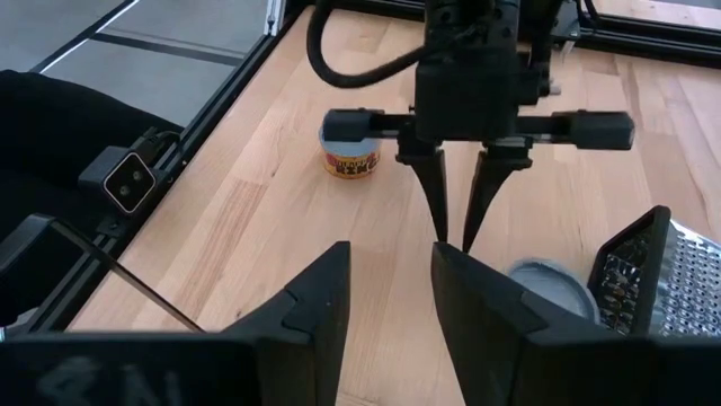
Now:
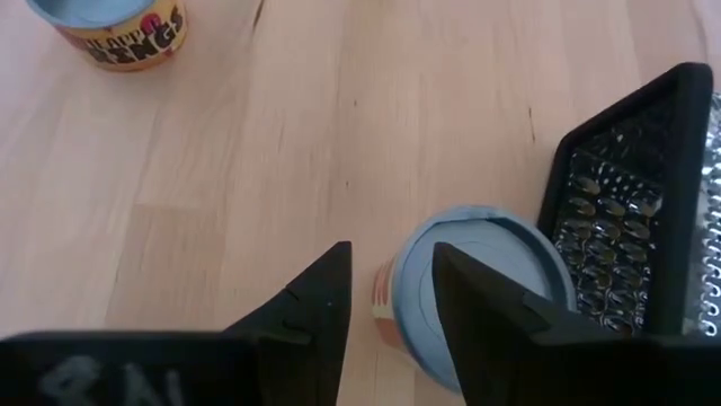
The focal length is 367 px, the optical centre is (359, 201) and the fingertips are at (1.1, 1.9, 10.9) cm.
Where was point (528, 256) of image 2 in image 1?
[575, 294]
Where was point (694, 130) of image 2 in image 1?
[658, 245]
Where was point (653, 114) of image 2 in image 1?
[643, 236]
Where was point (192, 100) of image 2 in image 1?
[380, 196]
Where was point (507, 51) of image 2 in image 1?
[564, 194]
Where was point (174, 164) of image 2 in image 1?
[368, 227]
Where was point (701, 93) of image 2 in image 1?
[663, 223]
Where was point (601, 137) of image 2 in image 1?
[620, 247]
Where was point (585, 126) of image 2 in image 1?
[612, 240]
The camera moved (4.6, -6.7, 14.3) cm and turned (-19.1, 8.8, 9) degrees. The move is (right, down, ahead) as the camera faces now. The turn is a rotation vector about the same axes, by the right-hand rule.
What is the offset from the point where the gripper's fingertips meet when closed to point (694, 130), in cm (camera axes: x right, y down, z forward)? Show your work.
Match in image 1: (658, 245)
Lens distortion: small
Corrected for the turn = (658, 245) rotated by (19.1, -8.8, -9) degrees = (576, 83)
Shift in x = 576 - 694 = -118 px
Pixels from centre = 576 - 359 = 217 px
Depth = (focal length * move right - pixels from centre * move ahead) / shift = (367 * 4.6 - 217 * 14.3) / (-118) = (1688.2 - 3103.1) / (-118) = -1414.9 / (-118) = 12.0 cm
Right of the camera = (x - centre x) * depth / focal length = (694 - 359) * 12.0 / 367 = 11.0 cm
Down from the camera = (y - centre y) * depth / focal length = (130 - 201) * 12.0 / 367 = -2.3 cm
Offset = (right, down, depth) - fingertips = (11.0, -2.3, 12.0) - (1.1, 1.9, 10.9) = (9.9, -4.2, 1.1) cm
Would the fingertips close on that exact spot? no
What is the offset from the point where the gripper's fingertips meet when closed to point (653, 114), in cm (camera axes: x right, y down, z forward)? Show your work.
Match in image 1: (643, 236)
Lens distortion: small
Corrected for the turn = (643, 236) rotated by (19.1, -8.8, -9) degrees = (564, 76)
Shift in x = 564 - 653 = -89 px
Pixels from centre = 564 - 359 = 205 px
Depth = (focal length * move right - pixels from centre * move ahead) / shift = (367 * 4.6 - 205 * 14.3) / (-89) = (1688.2 - 2931.5) / (-89) = -1243.3 / (-89) = 14.0 cm
Right of the camera ~ 11.4 cm
Down from the camera ~ -3.3 cm
Offset = (right, down, depth) - fingertips = (11.4, -3.3, 14.0) - (1.1, 1.9, 10.9) = (10.3, -5.2, 3.1) cm
Would the fingertips close on that exact spot? no
